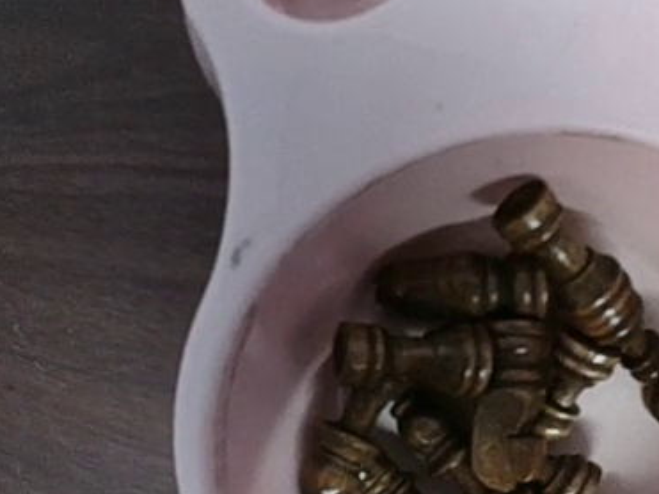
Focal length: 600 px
- I want to know how far point (201, 239) is from the camera. Use metres.
- 0.158 metres.
- I want to know how far point (489, 116) is from point (638, 59). Use metres.
- 0.027 metres.
- Point (484, 409) and point (638, 59): which of them is farther from the lens?
- Point (484, 409).
- What's the range from the camera to point (595, 318) in metres?
- 0.114 metres.
- Which lies at the greater depth: point (57, 452) or point (489, 116)?
- Point (57, 452).
- Distance of point (487, 111) from the lens in metres?
- 0.091 metres.
- Can you estimate how far point (484, 409) is from point (201, 239) in metres?
- 0.084 metres.
